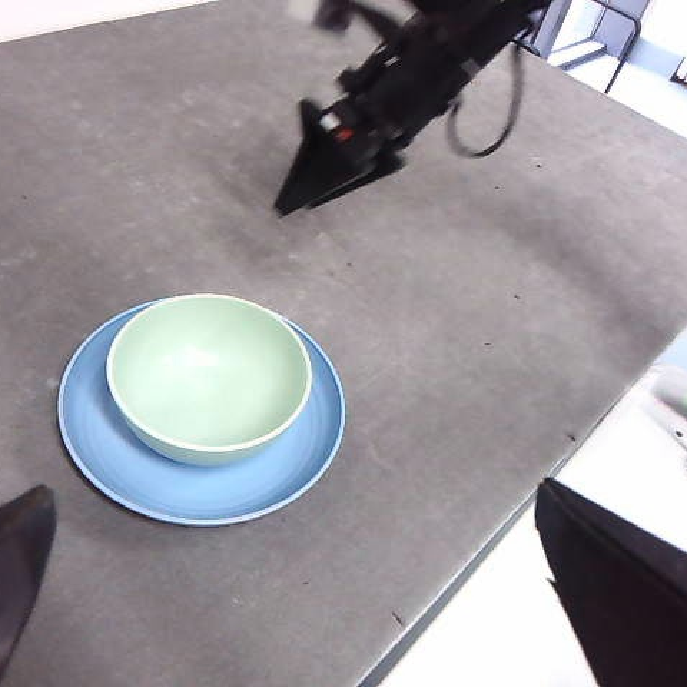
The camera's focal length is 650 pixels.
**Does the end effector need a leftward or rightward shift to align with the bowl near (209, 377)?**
left

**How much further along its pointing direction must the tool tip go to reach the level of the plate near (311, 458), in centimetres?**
29cm

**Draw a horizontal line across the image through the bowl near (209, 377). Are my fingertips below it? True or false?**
true

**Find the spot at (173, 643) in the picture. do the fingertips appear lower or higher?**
higher

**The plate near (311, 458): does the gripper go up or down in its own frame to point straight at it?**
down

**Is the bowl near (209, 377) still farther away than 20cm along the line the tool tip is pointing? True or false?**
true

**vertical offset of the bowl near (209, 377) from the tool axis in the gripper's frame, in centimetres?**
13cm down

